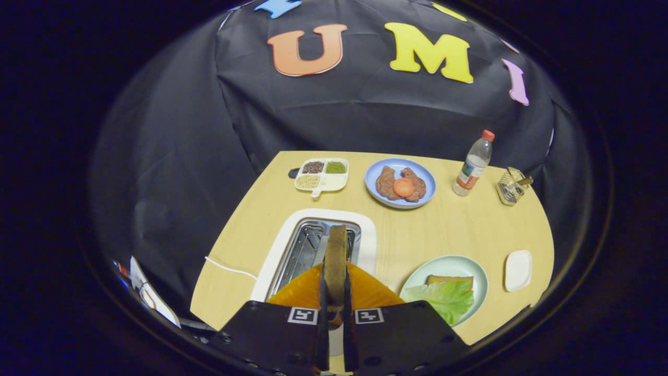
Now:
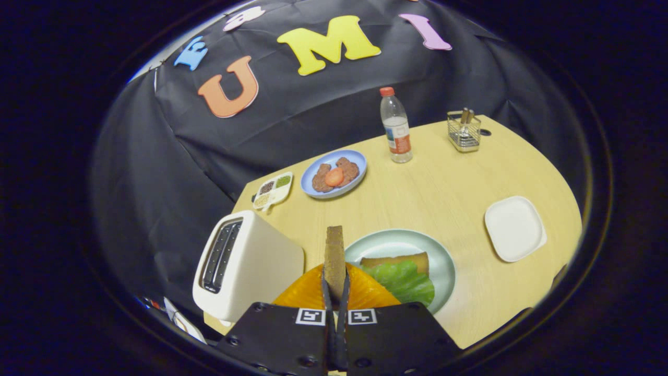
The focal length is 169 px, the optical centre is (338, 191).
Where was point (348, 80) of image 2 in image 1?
[431, 93]
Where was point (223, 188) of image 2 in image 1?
[245, 147]
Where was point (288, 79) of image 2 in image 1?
[375, 65]
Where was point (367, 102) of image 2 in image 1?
[438, 121]
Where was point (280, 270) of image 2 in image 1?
hidden
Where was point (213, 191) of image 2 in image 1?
[233, 147]
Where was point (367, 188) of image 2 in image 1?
[432, 209]
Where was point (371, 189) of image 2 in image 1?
[435, 212]
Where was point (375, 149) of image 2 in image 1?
[438, 172]
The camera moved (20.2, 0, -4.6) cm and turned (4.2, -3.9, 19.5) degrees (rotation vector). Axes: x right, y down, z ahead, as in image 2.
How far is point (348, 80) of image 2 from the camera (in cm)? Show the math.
Match in image 1: (431, 93)
Lens distortion: too large to triangulate
Depth by eye ≈ 52.1 cm
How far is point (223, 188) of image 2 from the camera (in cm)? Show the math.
Match in image 1: (245, 147)
Lens distortion: too large to triangulate
Depth by eye ≈ 80.9 cm
